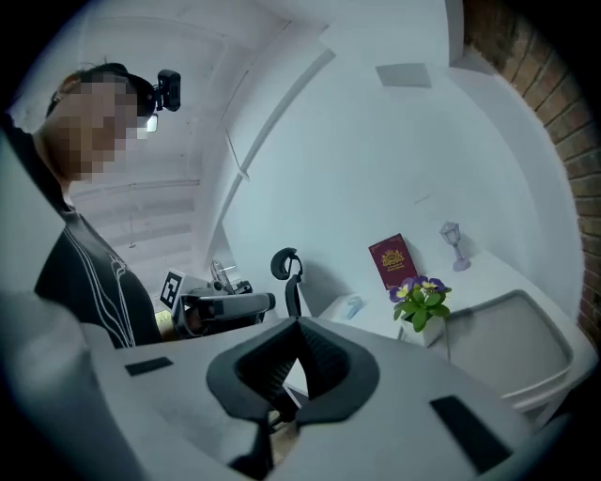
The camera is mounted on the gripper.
[request] Any book in view? (Y/N)
[reply] Y
[request] Which of point [223, 254] and point [215, 219] is at the greater distance from the camera?
[reply] point [223, 254]
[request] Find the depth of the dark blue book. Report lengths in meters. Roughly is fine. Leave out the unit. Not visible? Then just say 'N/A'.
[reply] N/A
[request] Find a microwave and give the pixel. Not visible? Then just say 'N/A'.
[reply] N/A
[request] Point [262, 257] and the flower at [421, 302]: distance in meters? Roughly is fine. Leave out the unit. Not visible? Then just say 'N/A'.
[reply] 1.29
